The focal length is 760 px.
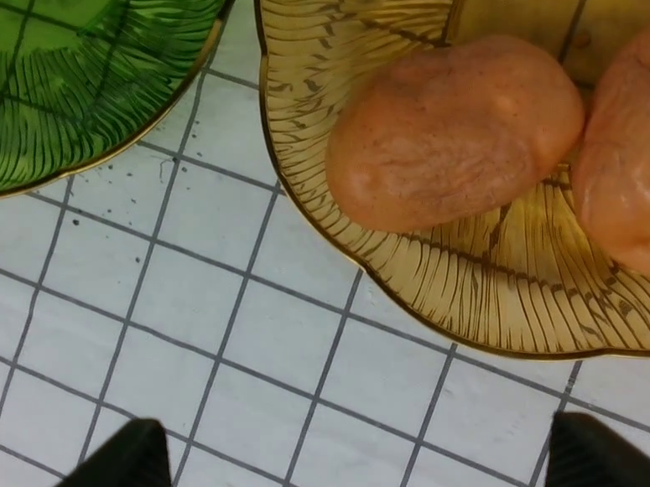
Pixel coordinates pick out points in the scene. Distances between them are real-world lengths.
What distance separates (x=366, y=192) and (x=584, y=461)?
0.614ft

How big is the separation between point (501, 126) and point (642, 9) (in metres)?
0.10

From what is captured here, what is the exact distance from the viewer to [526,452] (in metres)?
0.31

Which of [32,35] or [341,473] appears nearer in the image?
[341,473]

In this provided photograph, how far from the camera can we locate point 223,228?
13.64 inches

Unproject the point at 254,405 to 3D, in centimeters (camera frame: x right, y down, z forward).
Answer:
(-3.2, 7.3, 34.1)

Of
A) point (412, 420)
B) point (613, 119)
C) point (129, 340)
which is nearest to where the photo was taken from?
point (613, 119)

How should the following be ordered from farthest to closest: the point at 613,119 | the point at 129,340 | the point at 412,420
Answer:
1. the point at 129,340
2. the point at 412,420
3. the point at 613,119

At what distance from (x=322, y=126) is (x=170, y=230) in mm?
87

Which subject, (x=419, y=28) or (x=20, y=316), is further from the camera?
(x=20, y=316)

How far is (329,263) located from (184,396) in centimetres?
9.2

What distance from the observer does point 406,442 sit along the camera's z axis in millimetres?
325

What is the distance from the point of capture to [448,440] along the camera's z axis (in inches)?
12.61

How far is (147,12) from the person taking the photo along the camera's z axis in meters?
0.36

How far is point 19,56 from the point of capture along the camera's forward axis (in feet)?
1.22

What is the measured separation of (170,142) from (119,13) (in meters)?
0.07

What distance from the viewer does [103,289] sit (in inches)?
14.16

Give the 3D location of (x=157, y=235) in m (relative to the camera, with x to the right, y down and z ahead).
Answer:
(-0.078, -0.003, 0.354)

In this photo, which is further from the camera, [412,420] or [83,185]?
[83,185]

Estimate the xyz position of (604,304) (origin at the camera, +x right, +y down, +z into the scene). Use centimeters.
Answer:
(10.8, 2.4, 29.4)

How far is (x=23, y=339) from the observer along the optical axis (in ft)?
1.21

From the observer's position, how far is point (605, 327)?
0.933ft

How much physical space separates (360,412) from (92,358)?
0.429ft
